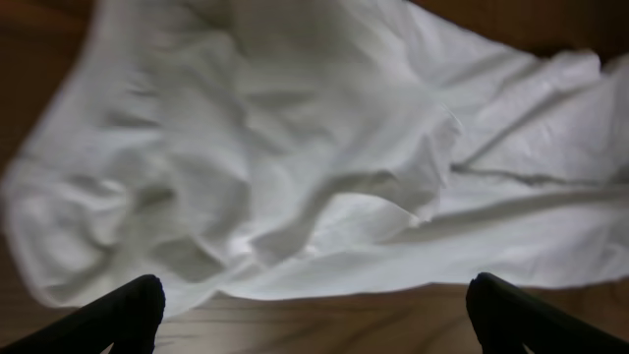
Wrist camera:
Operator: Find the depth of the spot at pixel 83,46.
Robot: Looks like 6.9 inches.
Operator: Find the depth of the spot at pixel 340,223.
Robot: Looks like 9.7 inches.
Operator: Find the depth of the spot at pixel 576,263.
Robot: Looks like 14.7 inches.
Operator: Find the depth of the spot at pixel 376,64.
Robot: Looks like 9.7 inches.
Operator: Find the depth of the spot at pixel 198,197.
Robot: Looks like 7.3 inches.
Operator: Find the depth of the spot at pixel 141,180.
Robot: Looks like 7.5 inches.
